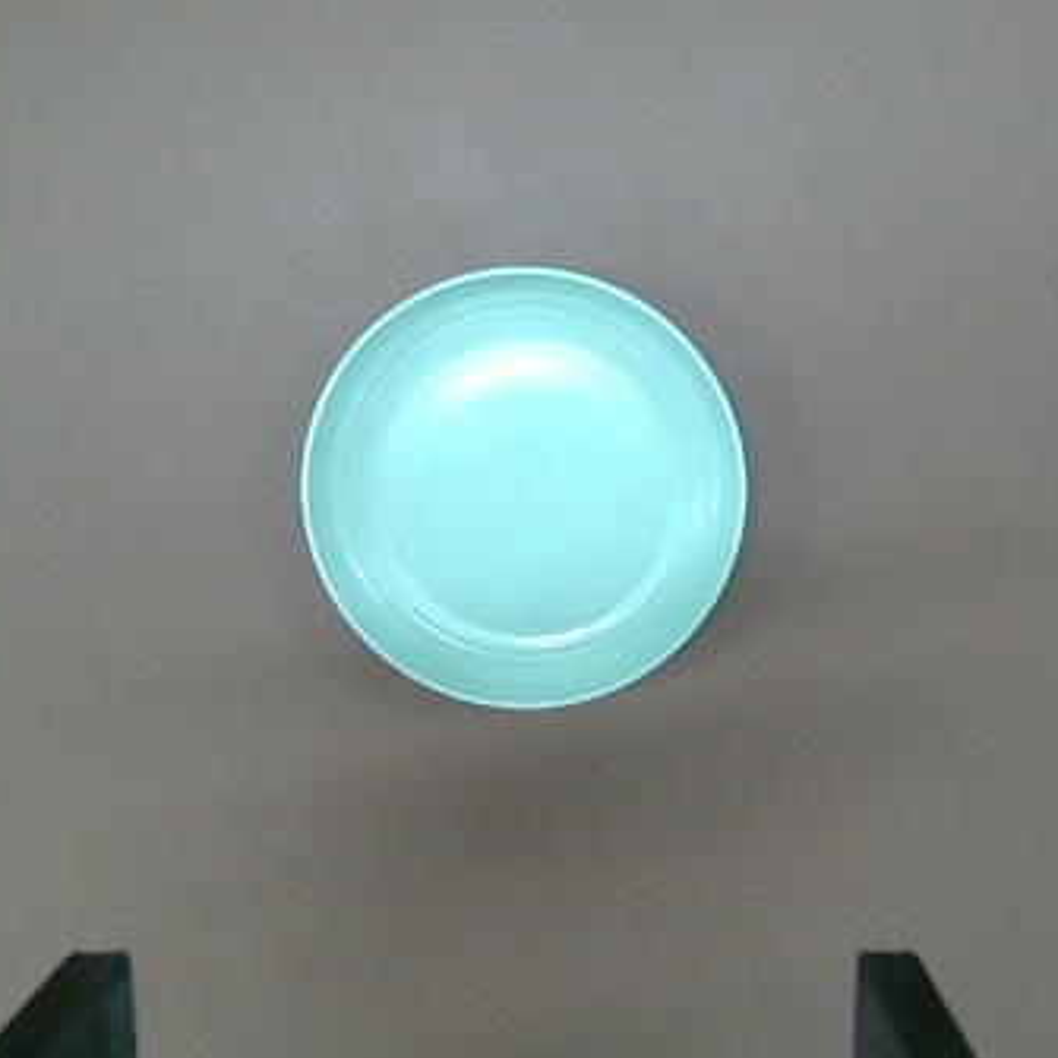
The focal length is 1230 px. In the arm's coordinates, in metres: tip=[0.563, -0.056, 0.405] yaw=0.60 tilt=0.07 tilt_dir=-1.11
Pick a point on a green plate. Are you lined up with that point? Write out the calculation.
Green plate: pixel (525, 472)
Where the gripper would land: (561, 513)
Gap right in the image ≈ -0.016 m
Gap up in the image ≈ 0.019 m
Image right, in the arm's axes = (cos(yaw), sin(yaw)) = (cos(0.60), sin(0.60)) = (0.825, 0.565)
Image up, in the arm's axes = (-sin(yaw), cos(yaw)) = (-0.565, 0.825)
Move = gap right · image right + gap up · image up = -0.016 · (0.825, 0.565) + 0.019 · (-0.565, 0.825) = (-0.024, 0.007) m
New position = tip + move = (0.563, -0.056) + (-0.024, 0.007) = (0.539, -0.049) m
Length of the move = √((-0.024)² + 0.007²) = 0.025 m
Lined up (within 0.02 m)? 0.025 ≥ 0.02, so no
